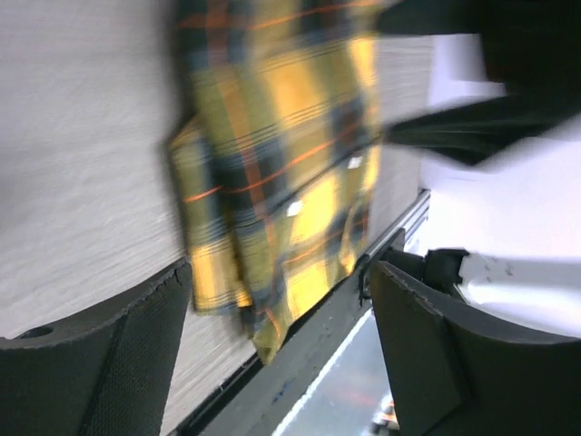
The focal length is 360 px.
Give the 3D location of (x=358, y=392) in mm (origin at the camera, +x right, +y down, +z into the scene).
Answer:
(132, 341, 699)

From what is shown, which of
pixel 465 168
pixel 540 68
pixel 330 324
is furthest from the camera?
pixel 330 324

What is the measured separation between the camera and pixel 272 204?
10.21 inches

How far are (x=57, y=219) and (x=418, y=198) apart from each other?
0.753 meters

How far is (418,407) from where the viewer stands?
3.77 inches

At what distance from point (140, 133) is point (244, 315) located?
168mm

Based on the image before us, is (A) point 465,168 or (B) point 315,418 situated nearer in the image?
(A) point 465,168

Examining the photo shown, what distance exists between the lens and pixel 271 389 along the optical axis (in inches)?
15.66

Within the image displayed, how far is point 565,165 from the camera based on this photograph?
0.703m

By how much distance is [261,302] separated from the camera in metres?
0.290

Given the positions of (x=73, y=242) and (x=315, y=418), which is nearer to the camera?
(x=73, y=242)

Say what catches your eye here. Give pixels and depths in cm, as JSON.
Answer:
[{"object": "yellow plaid shirt", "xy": [272, 173], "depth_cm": 25.2}]

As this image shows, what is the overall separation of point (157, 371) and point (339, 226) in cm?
28.5

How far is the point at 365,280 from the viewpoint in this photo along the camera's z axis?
0.574 m

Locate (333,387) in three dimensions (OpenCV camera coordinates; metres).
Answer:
(0.068, 0.268, 0.569)

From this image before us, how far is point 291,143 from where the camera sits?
264 mm

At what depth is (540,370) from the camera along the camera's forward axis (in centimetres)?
5.1

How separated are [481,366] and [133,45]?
213 millimetres
